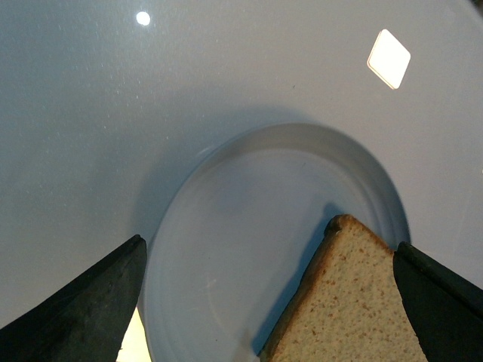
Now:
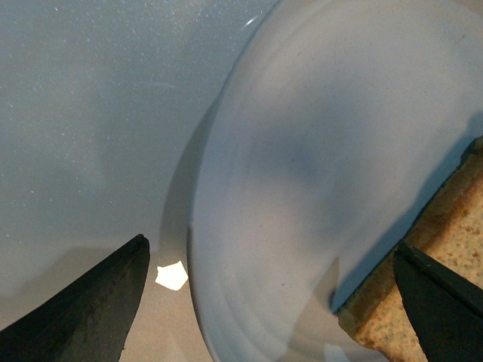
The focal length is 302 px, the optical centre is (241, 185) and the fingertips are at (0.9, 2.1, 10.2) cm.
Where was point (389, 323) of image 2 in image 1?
[288, 354]
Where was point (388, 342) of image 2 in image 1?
out of view
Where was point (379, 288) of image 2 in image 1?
[279, 331]
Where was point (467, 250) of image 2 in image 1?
[329, 296]
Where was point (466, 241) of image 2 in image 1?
[327, 290]
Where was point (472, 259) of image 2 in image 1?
[334, 301]
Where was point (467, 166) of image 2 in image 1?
[326, 239]
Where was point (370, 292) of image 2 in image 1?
[276, 335]
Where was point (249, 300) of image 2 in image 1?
[194, 355]
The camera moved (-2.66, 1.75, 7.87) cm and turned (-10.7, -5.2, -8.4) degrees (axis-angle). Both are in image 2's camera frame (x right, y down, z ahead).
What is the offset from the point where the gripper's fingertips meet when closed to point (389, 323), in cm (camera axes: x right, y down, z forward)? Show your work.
Same point in image 1: (288, 354)
Lens distortion: small
Corrected for the turn = (288, 354) rotated by (10.7, 5.2, 8.4) degrees = (292, 295)
Parallax in x = 292 - 389 = -97 px
Pixels from centre = 292 - 241 = 51 px
Depth = (focal length * move right - pixels from centre * move ahead) / parallax = (302 * (-2.66) - 51 * 7.87) / (-97) = (-803.32 - 401.37) / (-97) = -1204.69 / (-97) = 12.4 cm
Right of the camera = (x - centre x) * depth / focal length = (389 - 241) * 12.4 / 302 = 6.1 cm
Down from the camera = (y - centre y) * depth / focal length = (323 - 185) * 12.4 / 302 = 5.7 cm
From the fingertips = (right, down, depth) - fingertips = (6.1, 5.7, 12.4) - (0.9, 2.1, 10.2) = (5.2, 3.6, 2.2) cm
Between the fingers? no
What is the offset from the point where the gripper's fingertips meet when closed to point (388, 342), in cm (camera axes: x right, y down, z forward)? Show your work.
Same point in image 1: out of view, so can't triangulate
Estimated depth ~ 12.2 cm
Right of the camera = (x - centre x) * depth / focal length = (388 - 241) * 12.2 / 302 = 5.9 cm
Down from the camera = (y - centre y) * depth / focal length = (342 - 185) * 12.2 / 302 = 6.3 cm
From the fingertips = (right, down, depth) - fingertips = (5.9, 6.3, 12.2) - (0.9, 2.1, 10.2) = (5.0, 4.2, 2.0) cm
Between the fingers? no
